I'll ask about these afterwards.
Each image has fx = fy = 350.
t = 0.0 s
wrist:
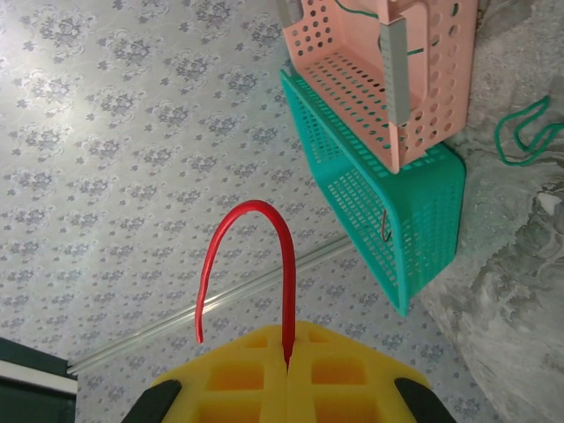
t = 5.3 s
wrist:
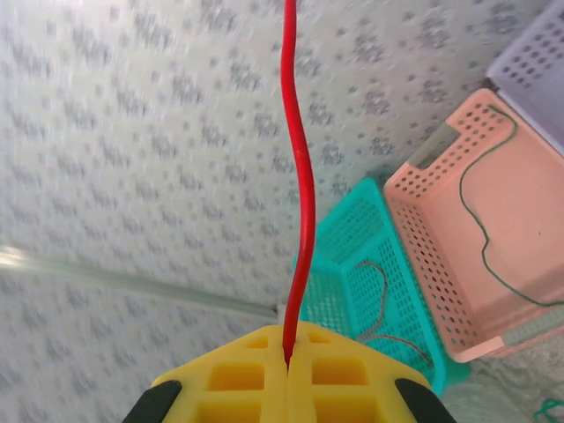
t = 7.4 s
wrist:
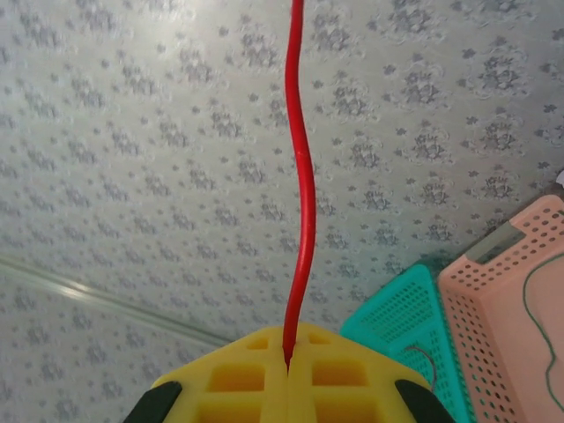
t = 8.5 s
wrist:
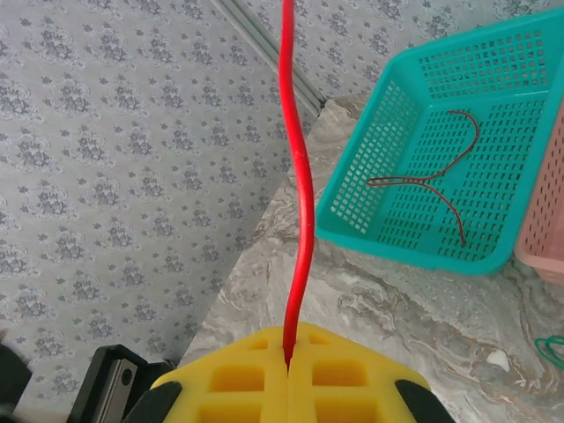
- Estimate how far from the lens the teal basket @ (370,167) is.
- roughly 553 millimeters
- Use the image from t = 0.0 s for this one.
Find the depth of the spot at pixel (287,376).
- roughly 65 millimeters
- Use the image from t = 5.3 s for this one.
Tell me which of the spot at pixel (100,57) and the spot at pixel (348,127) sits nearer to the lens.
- the spot at pixel (100,57)
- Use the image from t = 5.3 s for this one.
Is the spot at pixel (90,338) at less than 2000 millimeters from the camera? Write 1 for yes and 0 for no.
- 1
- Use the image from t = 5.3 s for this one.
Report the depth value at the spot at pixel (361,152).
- roughly 600 millimeters
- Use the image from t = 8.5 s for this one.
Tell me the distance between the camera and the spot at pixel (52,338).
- roughly 623 millimeters
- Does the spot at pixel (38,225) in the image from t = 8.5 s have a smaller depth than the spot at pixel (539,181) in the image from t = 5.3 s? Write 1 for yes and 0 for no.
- 0
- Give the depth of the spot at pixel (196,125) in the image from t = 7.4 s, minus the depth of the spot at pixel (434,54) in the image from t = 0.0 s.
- 244 millimeters
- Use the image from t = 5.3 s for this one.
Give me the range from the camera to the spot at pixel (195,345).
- roughly 848 millimeters
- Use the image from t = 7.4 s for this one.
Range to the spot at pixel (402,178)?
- roughly 513 millimeters
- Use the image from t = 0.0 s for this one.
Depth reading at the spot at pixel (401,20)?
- roughly 218 millimeters
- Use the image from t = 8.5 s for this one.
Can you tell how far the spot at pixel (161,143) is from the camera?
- roughly 692 millimeters
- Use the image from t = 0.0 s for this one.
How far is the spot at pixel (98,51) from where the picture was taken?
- roughly 479 millimeters
